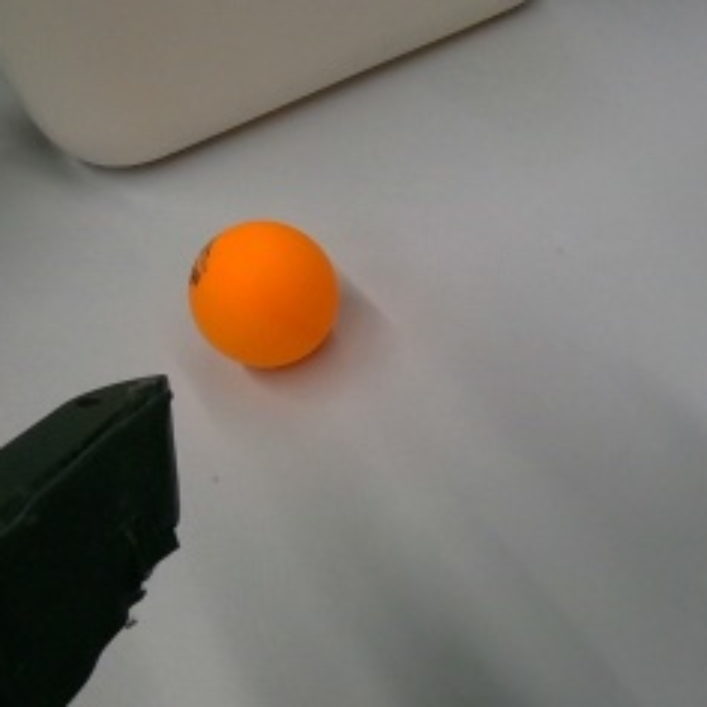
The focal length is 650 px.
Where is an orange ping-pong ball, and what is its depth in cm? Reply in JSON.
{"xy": [262, 277], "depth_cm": 16.6}
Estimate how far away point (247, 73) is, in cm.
24.5
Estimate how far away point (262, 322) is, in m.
0.167
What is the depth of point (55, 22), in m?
0.202
